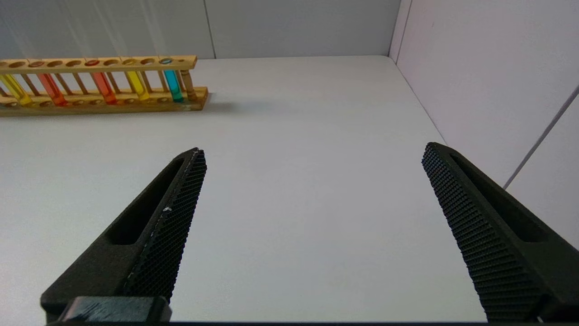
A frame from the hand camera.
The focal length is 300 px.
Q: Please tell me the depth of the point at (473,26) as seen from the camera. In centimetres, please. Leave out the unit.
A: 41.2
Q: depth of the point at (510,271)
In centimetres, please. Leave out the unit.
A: 7.5
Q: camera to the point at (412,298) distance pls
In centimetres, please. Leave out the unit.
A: 26.4
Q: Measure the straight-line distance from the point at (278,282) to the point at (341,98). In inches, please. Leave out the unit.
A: 16.0
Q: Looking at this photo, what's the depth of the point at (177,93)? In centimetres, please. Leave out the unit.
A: 52.6
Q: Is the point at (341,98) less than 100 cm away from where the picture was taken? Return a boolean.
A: true
